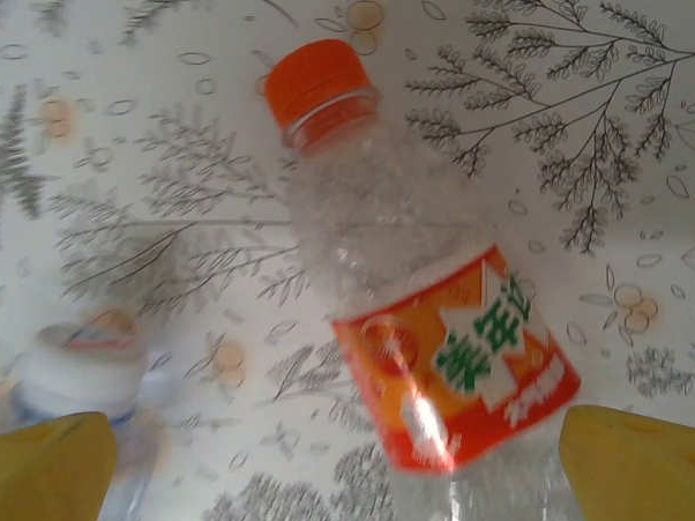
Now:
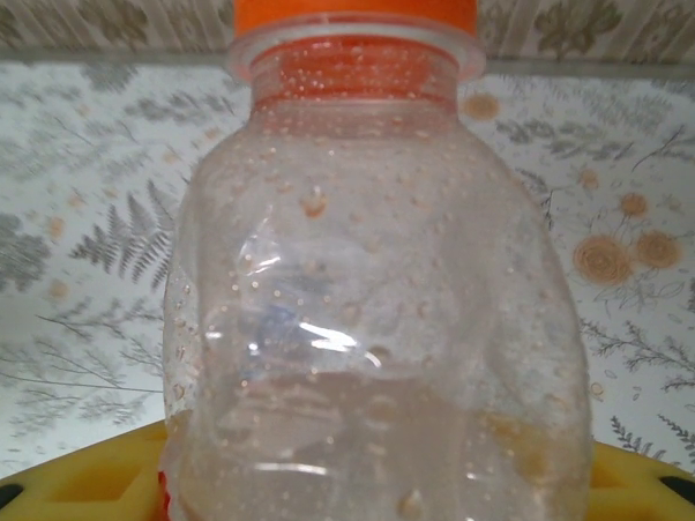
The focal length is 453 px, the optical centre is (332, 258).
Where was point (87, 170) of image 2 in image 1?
out of view
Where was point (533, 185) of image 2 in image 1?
[636, 46]
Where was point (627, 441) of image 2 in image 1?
out of view
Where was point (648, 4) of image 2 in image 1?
out of view
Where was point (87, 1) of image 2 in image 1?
out of view
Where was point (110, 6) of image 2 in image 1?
out of view
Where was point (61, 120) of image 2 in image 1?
out of view
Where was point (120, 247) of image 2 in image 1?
out of view
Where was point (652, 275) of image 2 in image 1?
out of view
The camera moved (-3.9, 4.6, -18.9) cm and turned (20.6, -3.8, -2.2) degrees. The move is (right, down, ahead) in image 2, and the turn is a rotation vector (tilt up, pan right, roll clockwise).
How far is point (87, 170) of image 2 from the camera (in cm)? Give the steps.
Match in image 1: out of view, so can't triangulate
Estimated depth: about 39.5 cm
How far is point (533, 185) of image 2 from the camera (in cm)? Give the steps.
Match in image 1: (636, 46)
Lens distortion: small
With the camera's turn undone = (636, 46) rotated by (-20.6, 3.8, 2.2) degrees = (656, 229)
Shift in x = 656 - 533 = 123 px
Pixels from centre = 656 - 332 = 324 px
Depth = (focal length * move right - pixels from centre * move ahead) / shift = (453 * (-3.9) - 324 * (-18.9)) / 123 = (-1766.7 - (-6123.6)) / 123 = 4356.9 / 123 = 35.4 cm
